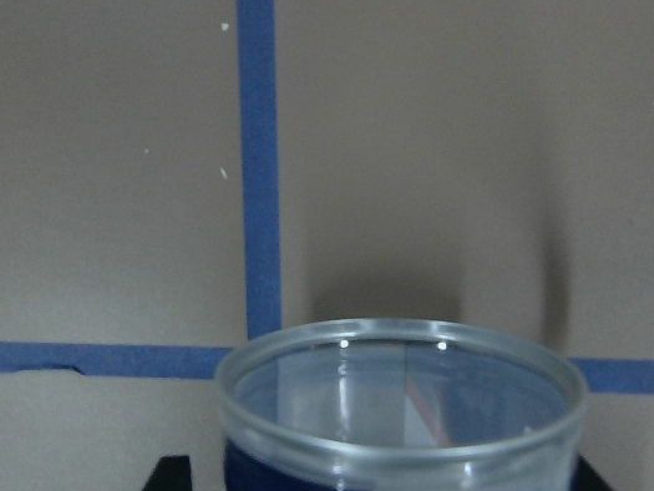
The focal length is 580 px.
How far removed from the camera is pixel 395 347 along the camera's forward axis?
162 mm

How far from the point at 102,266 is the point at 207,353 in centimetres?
3.9

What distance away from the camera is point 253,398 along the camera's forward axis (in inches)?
6.18

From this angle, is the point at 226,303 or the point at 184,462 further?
the point at 226,303

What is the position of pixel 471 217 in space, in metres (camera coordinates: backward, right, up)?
(-0.158, 0.039, 0.008)

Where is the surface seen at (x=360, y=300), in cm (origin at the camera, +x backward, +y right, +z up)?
(-16.3, 0.9, -1.6)

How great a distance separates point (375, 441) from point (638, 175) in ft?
0.334

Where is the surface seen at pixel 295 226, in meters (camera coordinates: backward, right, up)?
(-0.162, -0.009, 0.005)

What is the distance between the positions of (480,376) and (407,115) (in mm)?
75

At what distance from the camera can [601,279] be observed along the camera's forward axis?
0.517ft

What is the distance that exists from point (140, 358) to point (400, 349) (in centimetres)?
7.6

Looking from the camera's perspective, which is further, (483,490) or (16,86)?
(16,86)

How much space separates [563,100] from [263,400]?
0.372 ft

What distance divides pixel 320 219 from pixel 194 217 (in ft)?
0.117

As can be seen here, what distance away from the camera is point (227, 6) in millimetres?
156

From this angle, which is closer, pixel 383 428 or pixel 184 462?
pixel 184 462

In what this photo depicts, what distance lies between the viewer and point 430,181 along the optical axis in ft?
0.518

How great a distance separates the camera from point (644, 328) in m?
0.158

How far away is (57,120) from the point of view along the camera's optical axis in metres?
0.163

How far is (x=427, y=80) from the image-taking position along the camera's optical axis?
155 mm

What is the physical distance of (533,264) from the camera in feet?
0.519
